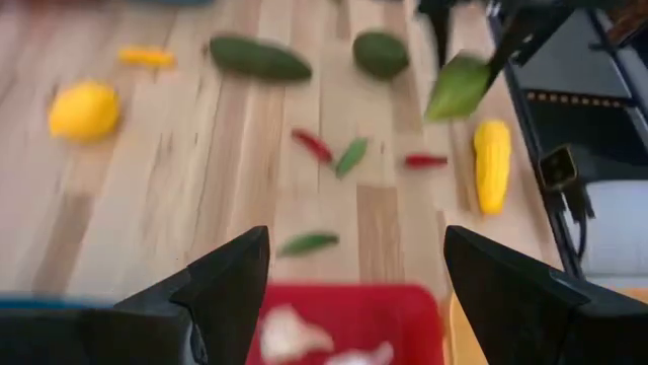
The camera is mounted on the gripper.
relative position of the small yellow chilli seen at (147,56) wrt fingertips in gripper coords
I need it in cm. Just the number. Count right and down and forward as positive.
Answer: [-22.9, -6.8, +32.6]
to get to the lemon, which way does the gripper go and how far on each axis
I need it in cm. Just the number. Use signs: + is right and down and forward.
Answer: [-24.7, -1.5, +22.3]
